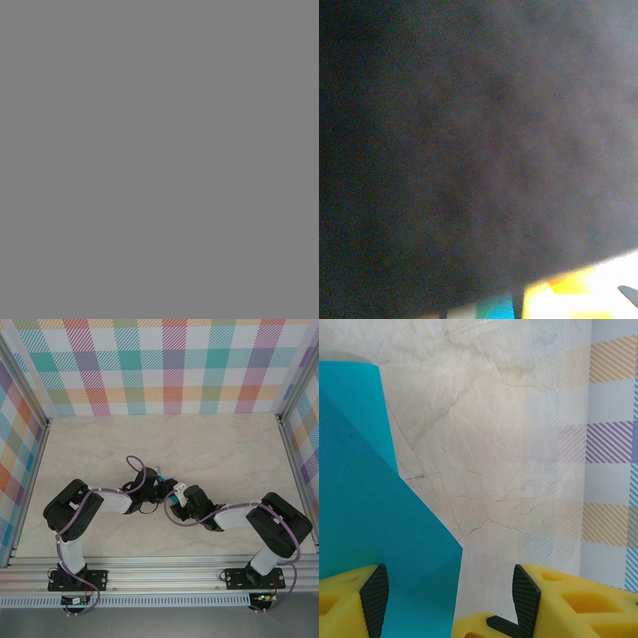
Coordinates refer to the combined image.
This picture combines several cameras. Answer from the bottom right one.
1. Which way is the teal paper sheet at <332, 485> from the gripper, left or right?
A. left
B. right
A
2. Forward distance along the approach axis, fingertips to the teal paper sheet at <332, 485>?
0.9cm
